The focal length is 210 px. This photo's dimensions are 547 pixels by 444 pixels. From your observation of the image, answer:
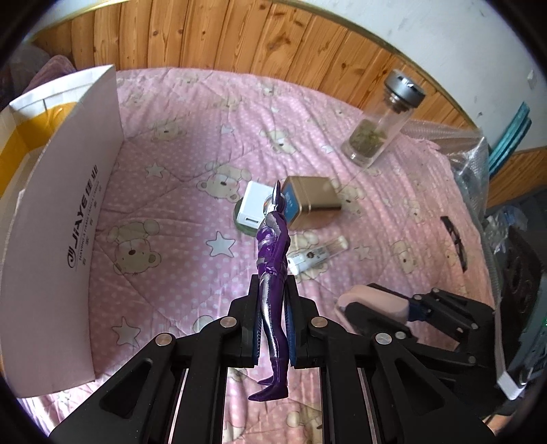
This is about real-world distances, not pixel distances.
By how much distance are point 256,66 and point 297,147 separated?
0.937 feet

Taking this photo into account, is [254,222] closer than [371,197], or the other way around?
[254,222]

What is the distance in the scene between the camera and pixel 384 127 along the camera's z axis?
0.289 meters

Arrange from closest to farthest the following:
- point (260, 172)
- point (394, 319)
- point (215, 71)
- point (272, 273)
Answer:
point (272, 273)
point (394, 319)
point (260, 172)
point (215, 71)

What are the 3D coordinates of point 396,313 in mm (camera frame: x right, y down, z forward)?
(93, 64, 126)

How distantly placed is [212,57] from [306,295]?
1.732 ft

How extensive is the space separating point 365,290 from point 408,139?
2.016 ft

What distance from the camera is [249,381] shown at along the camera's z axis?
5.84 inches

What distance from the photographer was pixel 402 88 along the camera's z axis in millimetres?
212

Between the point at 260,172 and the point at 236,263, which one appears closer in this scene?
the point at 236,263

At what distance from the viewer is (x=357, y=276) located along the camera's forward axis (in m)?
0.233

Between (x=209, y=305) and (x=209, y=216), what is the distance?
0.301 feet

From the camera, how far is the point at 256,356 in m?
0.069

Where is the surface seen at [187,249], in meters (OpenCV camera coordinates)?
(-0.080, 0.022, 0.193)

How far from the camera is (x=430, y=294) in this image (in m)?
0.141

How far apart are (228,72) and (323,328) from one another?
0.521m

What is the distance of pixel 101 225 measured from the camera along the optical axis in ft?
0.564

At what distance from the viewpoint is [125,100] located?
270 mm

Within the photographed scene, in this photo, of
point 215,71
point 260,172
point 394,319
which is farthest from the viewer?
point 215,71

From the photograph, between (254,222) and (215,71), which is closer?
(254,222)

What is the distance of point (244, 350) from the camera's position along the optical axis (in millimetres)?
69

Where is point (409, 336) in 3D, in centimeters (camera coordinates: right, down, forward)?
(9.1, 7.2, 10.3)

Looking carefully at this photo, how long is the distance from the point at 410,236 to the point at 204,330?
1.130 feet
